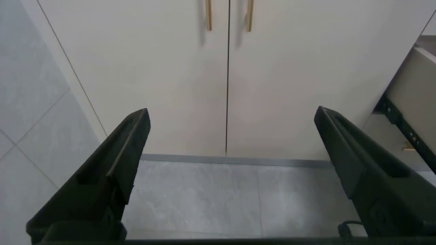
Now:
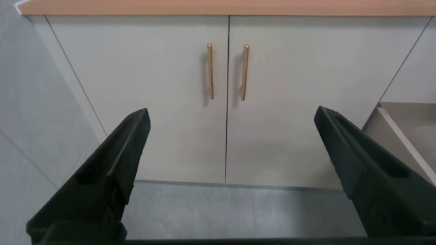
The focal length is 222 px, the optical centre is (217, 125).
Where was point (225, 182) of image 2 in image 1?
[225, 155]
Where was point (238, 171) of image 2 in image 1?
[241, 140]
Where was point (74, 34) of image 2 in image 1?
out of view
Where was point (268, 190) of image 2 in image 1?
[274, 168]
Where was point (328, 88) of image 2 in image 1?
[355, 16]
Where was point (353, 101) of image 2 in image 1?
[386, 35]
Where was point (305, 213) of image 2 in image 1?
[317, 191]
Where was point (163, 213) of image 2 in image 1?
[154, 192]
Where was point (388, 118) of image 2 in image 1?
[430, 57]
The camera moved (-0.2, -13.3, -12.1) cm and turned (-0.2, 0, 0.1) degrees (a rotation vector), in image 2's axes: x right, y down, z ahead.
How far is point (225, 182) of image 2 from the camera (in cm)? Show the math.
Match in image 1: (225, 155)
Lens distortion: small
Without the rotation = (225, 155) rotated by (0.2, 0, -0.1) degrees = (225, 154)
Shift in y = 154 - 182 = -28 px
Pixels from centre = 154 - 125 = 29 px
Depth = (focal length * move down - pixels from centre * move ahead) / shift = (222 * (-13.3) - 29 * (-12.1)) / (-28) = (-2952.6 - (-350.9)) / (-28) = -2601.7 / (-28) = 92.9 cm
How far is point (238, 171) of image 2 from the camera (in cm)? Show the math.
Match in image 1: (241, 140)
Lens distortion: small
Without the rotation = (241, 140) rotated by (0.2, 0, -0.1) degrees = (241, 139)
Shift in y = 139 - 171 = -32 px
Pixels from centre = 139 - 125 = 14 px
Depth = (focal length * move down - pixels from centre * move ahead) / shift = (222 * (-13.3) - 14 * (-12.1)) / (-32) = (-2952.6 - (-169.4)) / (-32) = -2783.2 / (-32) = 87.0 cm
